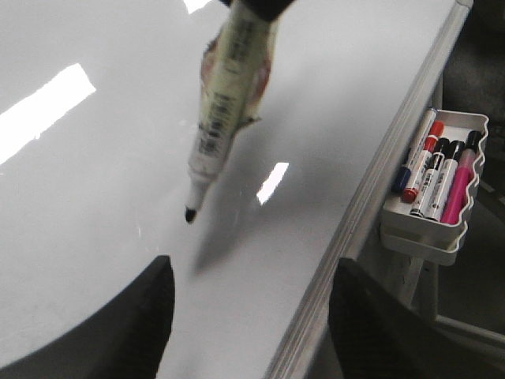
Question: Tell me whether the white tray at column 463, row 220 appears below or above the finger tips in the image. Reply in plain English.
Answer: In the image, the white tray at column 463, row 220 is above the finger tips.

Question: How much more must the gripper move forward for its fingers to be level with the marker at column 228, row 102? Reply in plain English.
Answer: Along the gripper's pointing direction, the marker at column 228, row 102 lies ahead of the fingertips by 61 mm.

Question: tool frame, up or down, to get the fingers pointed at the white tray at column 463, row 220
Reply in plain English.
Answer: In the gripper's frame, pointing straight at the white tray at column 463, row 220 requires the gripper to move down.

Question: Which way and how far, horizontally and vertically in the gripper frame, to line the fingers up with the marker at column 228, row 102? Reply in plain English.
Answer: Aligning the claw with the marker at column 228, row 102 in the tool frame takes 9 mm left and 44 mm up.

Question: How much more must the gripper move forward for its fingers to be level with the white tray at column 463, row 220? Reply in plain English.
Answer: Along the gripper's pointing direction, the white tray at column 463, row 220 lies ahead of the fingertips by 278 mm.

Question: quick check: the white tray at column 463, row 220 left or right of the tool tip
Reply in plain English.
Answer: Horizontally, the white tray at column 463, row 220 is offset from the gripper to the right.

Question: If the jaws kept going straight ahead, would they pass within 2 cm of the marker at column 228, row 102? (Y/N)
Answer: N

